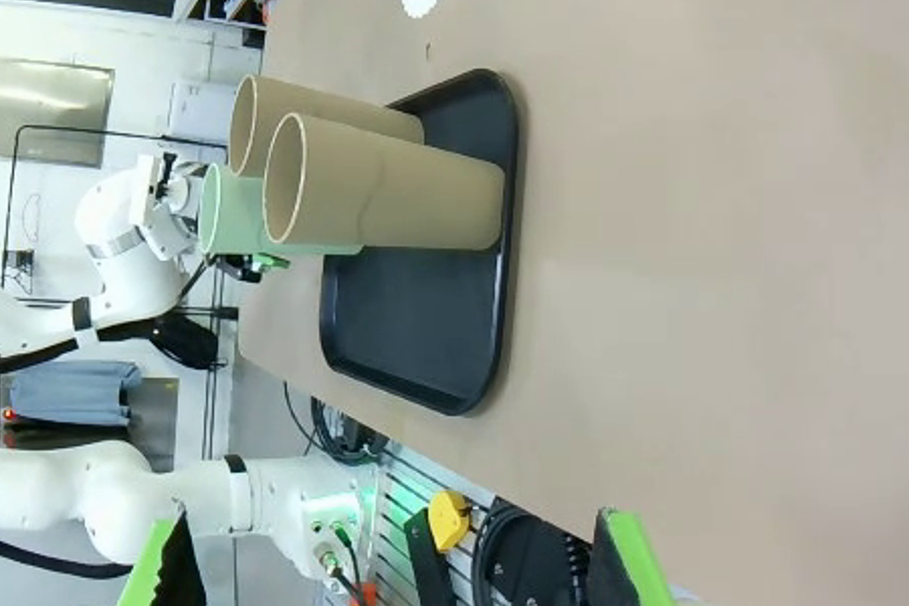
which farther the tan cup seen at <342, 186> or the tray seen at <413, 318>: the tray
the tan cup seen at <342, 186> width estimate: 7.2 centimeters
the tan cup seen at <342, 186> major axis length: 16.8 centimeters
